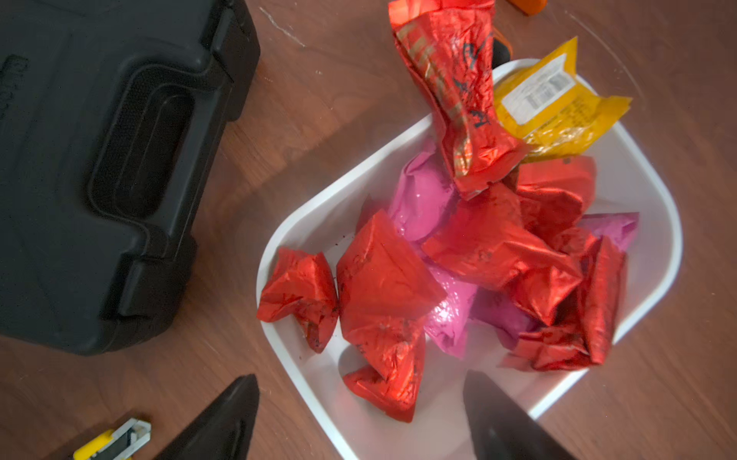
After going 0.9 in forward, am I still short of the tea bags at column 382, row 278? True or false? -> True.
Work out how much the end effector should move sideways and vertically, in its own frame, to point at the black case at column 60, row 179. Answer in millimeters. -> Left by 168 mm, up by 50 mm.
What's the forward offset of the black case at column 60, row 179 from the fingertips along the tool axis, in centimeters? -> 7.8 cm.
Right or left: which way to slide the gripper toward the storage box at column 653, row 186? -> Right.
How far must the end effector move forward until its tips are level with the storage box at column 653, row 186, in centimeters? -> 9.4 cm.
